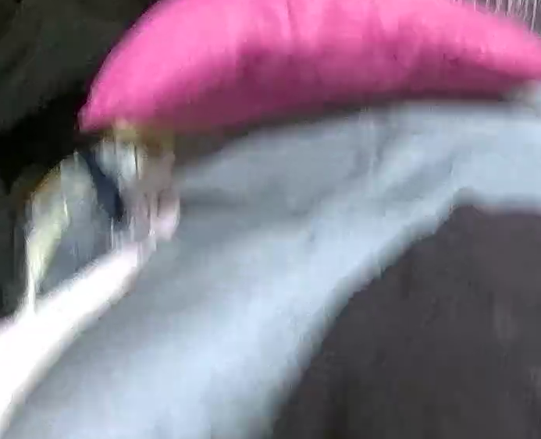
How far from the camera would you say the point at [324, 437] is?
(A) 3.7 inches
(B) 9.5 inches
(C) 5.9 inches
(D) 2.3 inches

C

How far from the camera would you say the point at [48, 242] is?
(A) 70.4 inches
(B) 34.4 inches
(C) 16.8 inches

C

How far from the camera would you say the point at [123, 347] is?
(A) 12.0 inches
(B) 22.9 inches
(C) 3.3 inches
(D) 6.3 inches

A

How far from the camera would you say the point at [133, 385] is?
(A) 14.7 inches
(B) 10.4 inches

B

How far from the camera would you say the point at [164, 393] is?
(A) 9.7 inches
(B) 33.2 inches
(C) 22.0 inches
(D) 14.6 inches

A

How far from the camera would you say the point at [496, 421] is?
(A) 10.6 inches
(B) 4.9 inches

B

